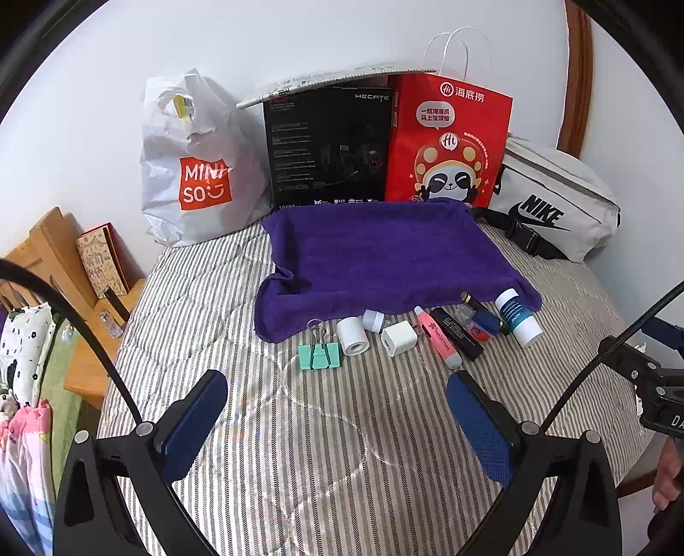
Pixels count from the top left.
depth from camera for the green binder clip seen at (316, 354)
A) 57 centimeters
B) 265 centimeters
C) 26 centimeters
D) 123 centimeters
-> C
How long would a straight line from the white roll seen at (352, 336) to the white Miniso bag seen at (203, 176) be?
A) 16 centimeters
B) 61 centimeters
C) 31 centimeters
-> C
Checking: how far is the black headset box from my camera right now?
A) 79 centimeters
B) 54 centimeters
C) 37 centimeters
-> C
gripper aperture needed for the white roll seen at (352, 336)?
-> 3 centimeters
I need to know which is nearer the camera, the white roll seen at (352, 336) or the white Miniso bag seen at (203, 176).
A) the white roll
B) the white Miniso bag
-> A
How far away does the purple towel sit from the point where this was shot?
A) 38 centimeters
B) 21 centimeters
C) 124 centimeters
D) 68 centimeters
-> A
